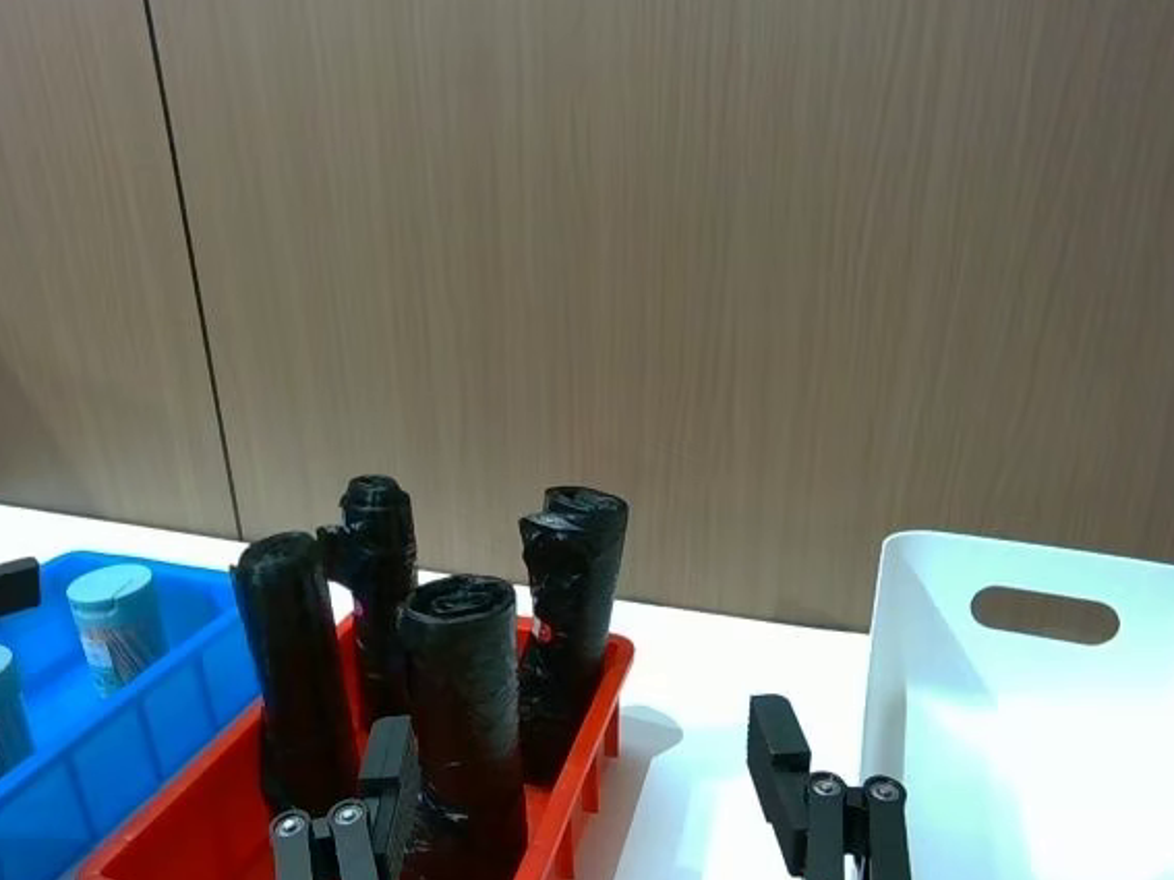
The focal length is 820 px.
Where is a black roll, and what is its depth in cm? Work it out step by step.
Location: (307, 748)
Edges: (259, 680), (341, 668)
Span in the image = √((341 - 259)² + (680 - 668)²) = 83 px
Actual span ≈ 3.7 cm
Depth = focal length · actual span / span in the image = 820 · 3.7 / 83 = 36.6 cm
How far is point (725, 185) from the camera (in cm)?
52.9
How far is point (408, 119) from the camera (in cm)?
57.6
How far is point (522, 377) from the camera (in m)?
0.62
